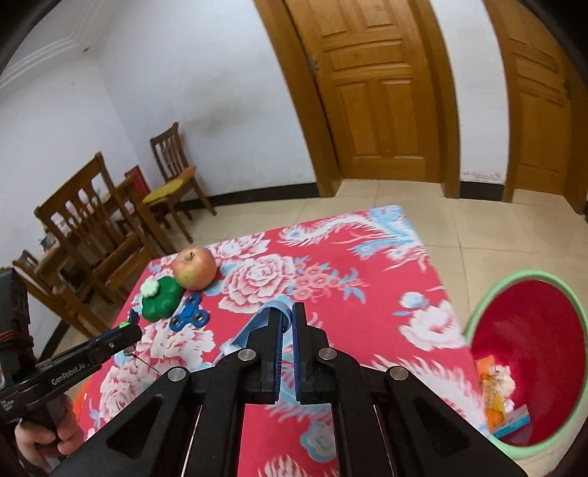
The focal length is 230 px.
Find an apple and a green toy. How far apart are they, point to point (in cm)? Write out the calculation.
Apple: pixel (194, 265), depth ≈ 31.0 cm
Green toy: pixel (158, 307), depth ≈ 31.2 cm
Difference across the image ≈ 9.9 cm
Depth difference = 31.2 - 31.0 = 0.2 cm
Total distance = sqrt(difference across the image^2 + depth difference^2) = sqrt(9.9^2 + 0.2^2) = 9.9 cm
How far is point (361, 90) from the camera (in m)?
1.16
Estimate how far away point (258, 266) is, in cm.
34.9
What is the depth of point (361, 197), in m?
1.45
